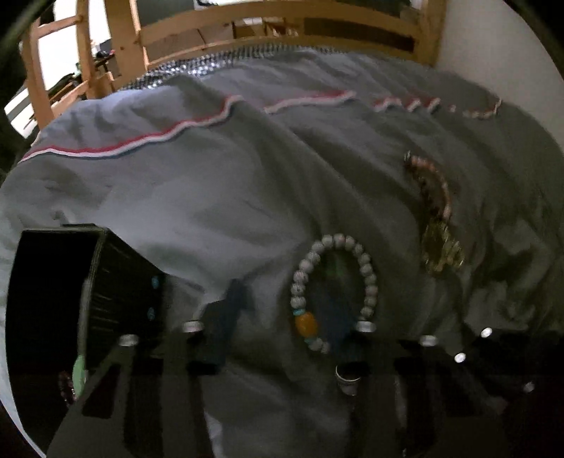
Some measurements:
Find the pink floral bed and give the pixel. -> This image doesn't seem to have a pink floral bed in it.
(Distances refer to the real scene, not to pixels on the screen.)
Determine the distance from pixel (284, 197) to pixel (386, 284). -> Best guess: 93 mm.
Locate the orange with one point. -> This image doesn't seem to have an orange in it.
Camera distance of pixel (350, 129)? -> 184 mm from the camera.
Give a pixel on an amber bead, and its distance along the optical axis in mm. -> (306, 324), 115 mm
